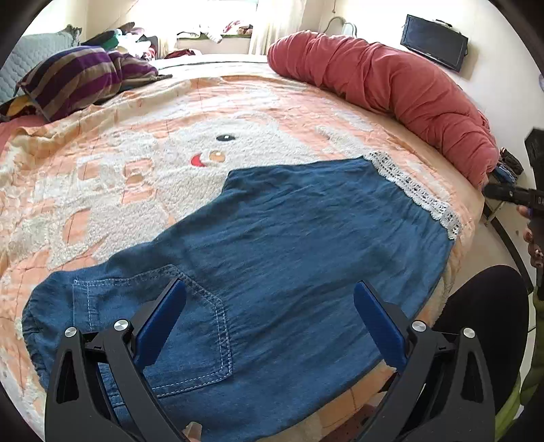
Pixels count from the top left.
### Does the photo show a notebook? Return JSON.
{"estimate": false}

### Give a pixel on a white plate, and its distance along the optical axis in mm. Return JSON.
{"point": null, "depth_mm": null}

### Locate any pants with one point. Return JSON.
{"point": [289, 244]}

